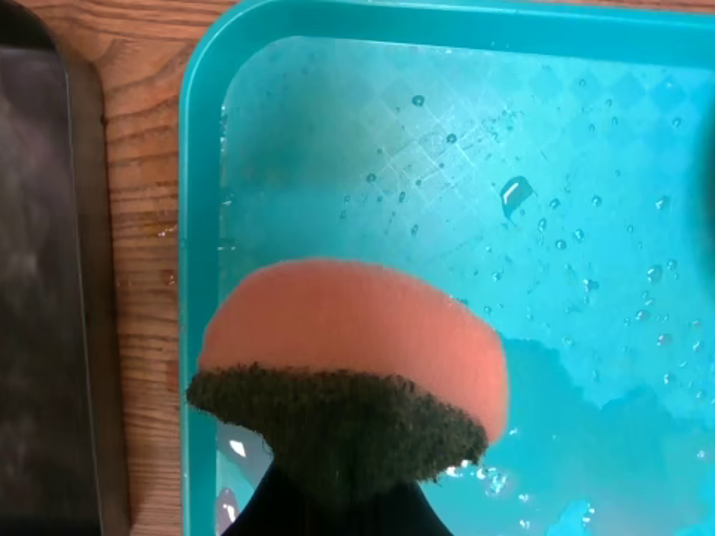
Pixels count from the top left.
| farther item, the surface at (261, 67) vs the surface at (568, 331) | The surface at (568, 331) |
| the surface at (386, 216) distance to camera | 218 millimetres |
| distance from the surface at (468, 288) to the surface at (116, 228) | 164 millimetres |
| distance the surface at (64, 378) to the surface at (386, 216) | 173 millimetres |
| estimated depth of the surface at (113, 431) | 229 millimetres |
